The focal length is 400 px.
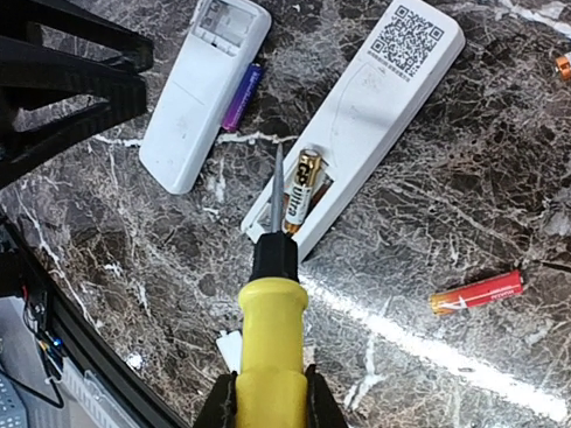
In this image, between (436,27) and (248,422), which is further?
(436,27)

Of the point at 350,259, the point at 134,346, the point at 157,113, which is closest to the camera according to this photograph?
the point at 350,259

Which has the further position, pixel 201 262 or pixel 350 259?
pixel 201 262

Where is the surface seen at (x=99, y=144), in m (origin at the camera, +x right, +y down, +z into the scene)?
(-0.171, -0.063, 0.337)

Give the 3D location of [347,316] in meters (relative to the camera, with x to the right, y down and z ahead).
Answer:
(0.033, 0.055, 0.207)

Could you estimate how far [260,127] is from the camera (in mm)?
231

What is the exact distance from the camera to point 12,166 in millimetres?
132

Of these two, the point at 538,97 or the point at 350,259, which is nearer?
the point at 538,97

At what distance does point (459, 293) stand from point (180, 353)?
0.692 feet

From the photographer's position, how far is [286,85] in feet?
0.721

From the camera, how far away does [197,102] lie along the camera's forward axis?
0.235 meters

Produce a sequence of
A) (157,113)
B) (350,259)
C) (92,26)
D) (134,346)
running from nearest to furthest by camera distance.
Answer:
(92,26)
(350,259)
(157,113)
(134,346)

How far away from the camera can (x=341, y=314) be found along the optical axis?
20.9cm

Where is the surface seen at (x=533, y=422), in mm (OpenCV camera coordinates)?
(120, 103, 152)

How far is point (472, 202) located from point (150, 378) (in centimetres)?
28.8

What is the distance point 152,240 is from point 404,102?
0.215m

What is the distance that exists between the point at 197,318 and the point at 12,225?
16.43 inches

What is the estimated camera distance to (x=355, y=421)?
206mm

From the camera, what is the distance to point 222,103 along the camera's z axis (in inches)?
9.12

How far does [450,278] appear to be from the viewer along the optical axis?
6.91 inches

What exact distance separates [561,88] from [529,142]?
0.029 meters

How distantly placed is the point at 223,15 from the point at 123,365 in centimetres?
31.0

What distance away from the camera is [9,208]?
50.5 cm
